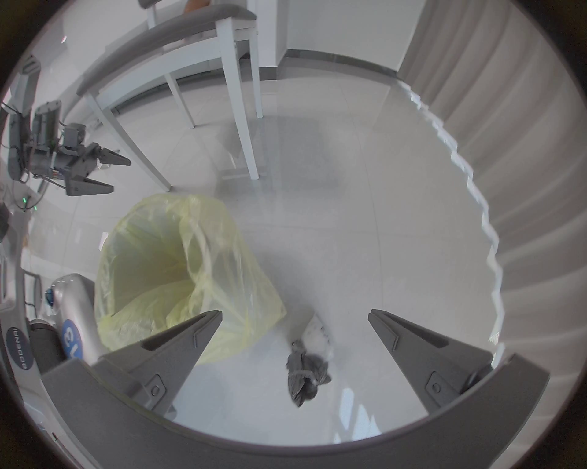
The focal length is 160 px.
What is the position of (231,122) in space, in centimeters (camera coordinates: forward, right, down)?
(60.9, -27.8, -51.7)

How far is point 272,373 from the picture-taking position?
11.67 inches

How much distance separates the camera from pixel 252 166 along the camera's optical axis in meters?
0.436

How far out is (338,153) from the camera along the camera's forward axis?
1.713 feet

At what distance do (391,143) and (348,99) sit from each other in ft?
1.335

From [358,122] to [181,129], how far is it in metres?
0.870

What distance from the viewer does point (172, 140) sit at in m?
0.592

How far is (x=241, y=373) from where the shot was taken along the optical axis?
296 millimetres

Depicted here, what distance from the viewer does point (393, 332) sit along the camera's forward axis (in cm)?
6.3

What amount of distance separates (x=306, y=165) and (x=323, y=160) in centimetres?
6.4

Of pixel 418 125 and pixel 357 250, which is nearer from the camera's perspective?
pixel 357 250

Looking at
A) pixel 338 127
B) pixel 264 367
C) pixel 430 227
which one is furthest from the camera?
pixel 338 127

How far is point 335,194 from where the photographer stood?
0.460m

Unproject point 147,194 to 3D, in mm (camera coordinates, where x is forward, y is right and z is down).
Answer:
(486, -575, -164)

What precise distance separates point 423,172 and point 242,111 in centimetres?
67.0

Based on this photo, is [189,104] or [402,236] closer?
[402,236]

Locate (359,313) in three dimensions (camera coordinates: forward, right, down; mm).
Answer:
(343, 163, 188)

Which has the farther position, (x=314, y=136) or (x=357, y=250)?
(x=314, y=136)

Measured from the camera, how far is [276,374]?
0.296 meters

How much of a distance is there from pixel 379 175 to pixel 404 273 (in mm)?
331

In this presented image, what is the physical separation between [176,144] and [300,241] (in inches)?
28.93

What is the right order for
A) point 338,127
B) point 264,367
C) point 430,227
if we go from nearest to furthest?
1. point 264,367
2. point 430,227
3. point 338,127

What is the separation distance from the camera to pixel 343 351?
312 mm
